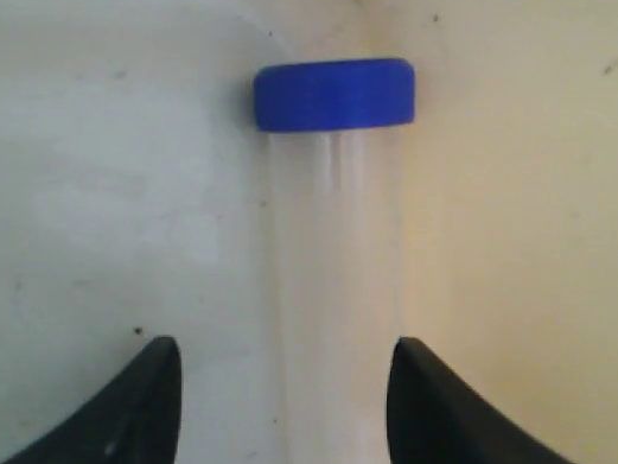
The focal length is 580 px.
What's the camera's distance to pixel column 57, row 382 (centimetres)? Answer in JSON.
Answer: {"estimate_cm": 12.2}
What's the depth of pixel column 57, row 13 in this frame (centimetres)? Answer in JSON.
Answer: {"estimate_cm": 11.1}
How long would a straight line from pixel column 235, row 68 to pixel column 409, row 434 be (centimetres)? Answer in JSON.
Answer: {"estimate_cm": 8.3}
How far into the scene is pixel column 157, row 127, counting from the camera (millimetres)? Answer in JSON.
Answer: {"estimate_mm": 124}
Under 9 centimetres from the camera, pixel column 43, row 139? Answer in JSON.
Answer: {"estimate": false}
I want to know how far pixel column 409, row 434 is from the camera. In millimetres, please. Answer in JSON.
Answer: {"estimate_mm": 106}
